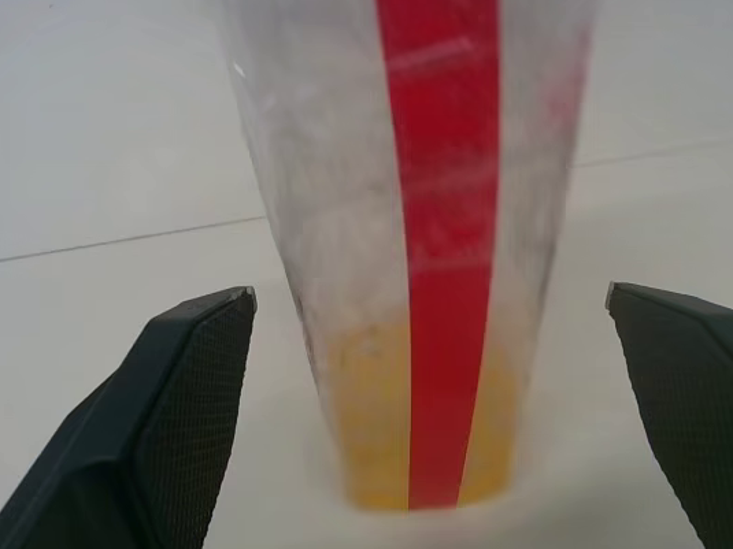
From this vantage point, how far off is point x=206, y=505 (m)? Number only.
0.078
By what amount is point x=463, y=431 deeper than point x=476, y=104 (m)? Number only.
0.048
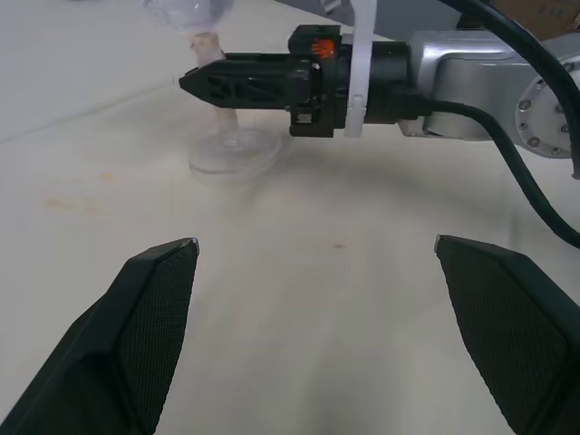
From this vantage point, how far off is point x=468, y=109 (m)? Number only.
0.184
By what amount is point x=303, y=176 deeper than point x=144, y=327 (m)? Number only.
0.203
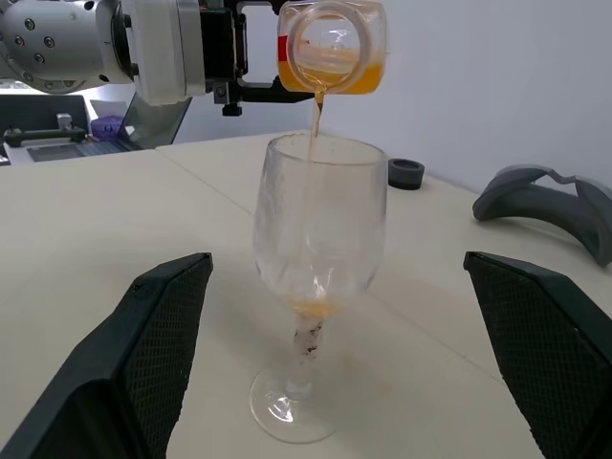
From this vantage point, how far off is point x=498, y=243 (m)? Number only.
0.502
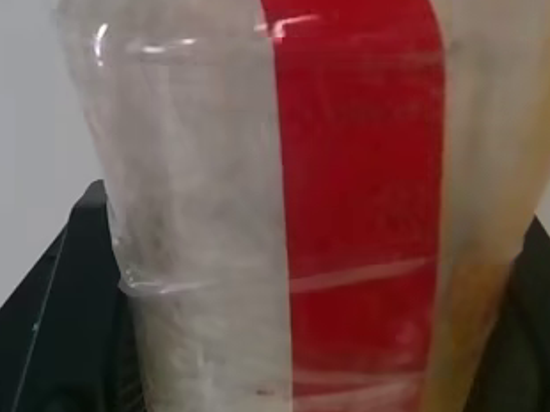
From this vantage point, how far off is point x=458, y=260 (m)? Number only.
0.064
